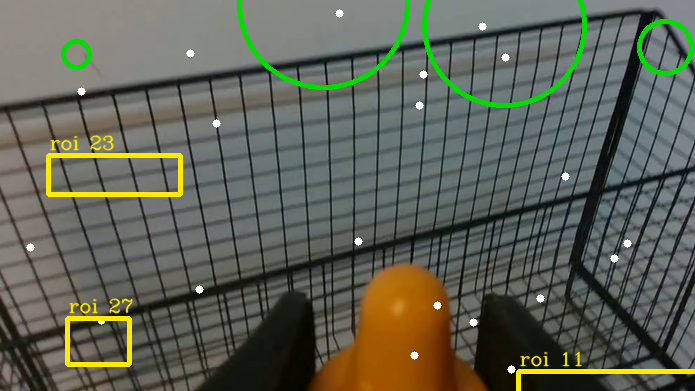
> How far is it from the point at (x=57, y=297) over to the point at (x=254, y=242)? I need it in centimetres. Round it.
Around 11 cm.
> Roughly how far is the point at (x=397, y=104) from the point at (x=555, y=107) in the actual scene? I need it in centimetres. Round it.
It comes to 12 cm.
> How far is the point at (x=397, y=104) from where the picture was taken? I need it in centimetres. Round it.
Roughly 38 cm.
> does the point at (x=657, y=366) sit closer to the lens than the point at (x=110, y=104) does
no
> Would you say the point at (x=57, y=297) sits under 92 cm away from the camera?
yes
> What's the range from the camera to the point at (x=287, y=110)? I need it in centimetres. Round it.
Maybe 35 cm.
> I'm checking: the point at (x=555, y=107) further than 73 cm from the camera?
no
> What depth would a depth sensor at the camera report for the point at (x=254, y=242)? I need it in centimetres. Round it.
The depth is 40 cm.
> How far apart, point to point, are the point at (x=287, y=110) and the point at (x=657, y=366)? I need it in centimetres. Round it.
Estimated: 31 cm.
